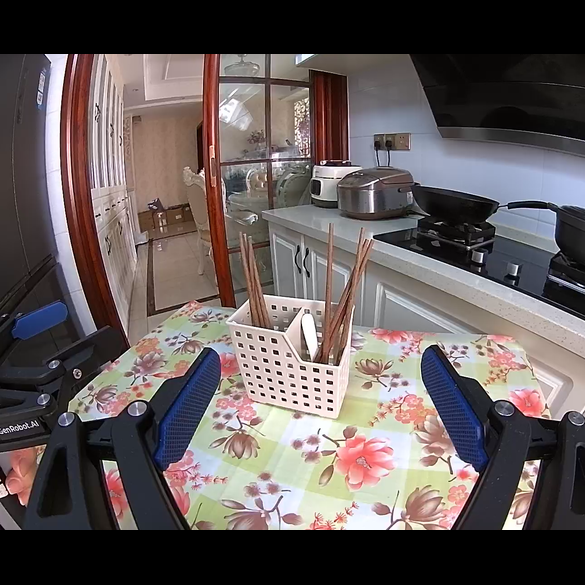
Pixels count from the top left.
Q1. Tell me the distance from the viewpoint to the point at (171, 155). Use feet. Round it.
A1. around 16 feet

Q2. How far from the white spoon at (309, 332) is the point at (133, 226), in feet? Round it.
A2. around 16 feet

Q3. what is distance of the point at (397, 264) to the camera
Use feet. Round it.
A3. around 2 feet

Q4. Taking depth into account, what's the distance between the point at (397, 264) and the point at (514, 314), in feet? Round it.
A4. around 1 foot

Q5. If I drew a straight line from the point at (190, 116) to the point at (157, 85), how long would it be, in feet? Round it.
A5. around 5 feet

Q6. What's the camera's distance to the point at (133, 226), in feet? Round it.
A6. around 14 feet

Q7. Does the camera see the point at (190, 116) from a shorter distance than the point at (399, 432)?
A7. no

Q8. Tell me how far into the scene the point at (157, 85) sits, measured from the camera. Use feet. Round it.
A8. around 11 feet

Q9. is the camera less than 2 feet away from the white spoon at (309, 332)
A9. yes

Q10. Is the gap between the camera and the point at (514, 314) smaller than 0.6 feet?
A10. no

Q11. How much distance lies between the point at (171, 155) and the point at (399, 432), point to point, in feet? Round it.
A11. around 20 feet

